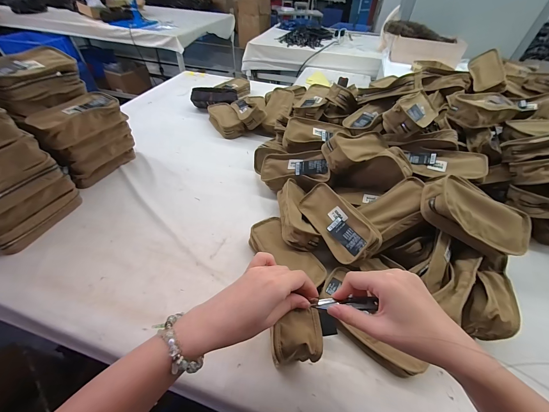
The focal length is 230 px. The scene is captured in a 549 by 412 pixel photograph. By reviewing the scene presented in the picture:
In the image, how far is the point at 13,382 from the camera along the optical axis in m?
0.767

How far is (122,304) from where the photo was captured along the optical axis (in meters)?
0.438

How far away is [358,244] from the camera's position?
1.417ft

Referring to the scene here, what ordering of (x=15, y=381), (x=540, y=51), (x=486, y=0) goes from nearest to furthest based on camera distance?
(x=15, y=381) < (x=486, y=0) < (x=540, y=51)

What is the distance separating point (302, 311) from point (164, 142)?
748mm

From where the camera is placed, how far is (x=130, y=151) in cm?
72.4

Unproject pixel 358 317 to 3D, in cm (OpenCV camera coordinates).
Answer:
(8.7, 11.5, 24.0)

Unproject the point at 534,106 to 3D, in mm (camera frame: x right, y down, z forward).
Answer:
(803, -306, 718)

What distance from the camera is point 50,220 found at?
550 mm

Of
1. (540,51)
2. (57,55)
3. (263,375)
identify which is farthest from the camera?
(540,51)

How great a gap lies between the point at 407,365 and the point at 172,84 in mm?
1363

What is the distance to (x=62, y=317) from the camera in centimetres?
42.0

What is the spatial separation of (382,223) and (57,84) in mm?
813

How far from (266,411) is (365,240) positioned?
30.7 cm

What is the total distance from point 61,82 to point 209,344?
2.344 ft

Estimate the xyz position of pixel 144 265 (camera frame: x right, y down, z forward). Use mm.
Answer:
(-274, 126, 490)

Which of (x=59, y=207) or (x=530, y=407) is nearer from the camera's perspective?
(x=530, y=407)

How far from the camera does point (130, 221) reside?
0.569 metres

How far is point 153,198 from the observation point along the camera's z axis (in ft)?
2.021

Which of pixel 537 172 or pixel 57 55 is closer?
pixel 537 172

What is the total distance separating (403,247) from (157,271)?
512 millimetres

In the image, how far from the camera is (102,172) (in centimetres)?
66.6

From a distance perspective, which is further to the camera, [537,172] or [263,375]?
[537,172]
